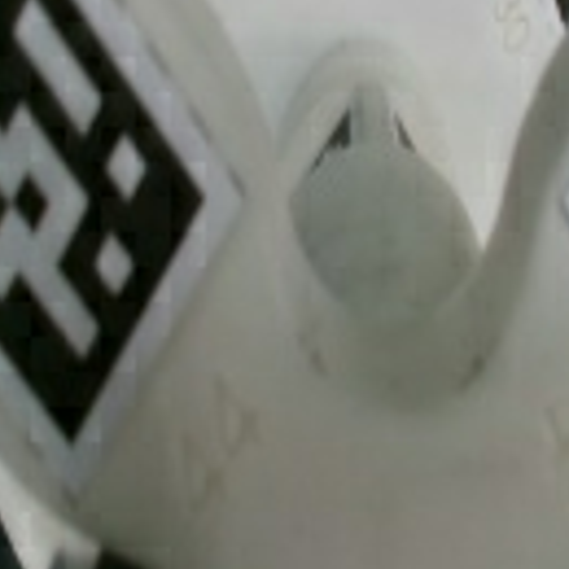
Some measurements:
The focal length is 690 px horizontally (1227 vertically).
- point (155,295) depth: 2.5 in.
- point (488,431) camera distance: 2.6 in.
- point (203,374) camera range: 2.6 in.
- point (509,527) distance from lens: 2.7 in.
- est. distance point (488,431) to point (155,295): 1.3 in.
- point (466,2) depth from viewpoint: 6.3 in.
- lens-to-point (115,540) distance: 2.8 in.
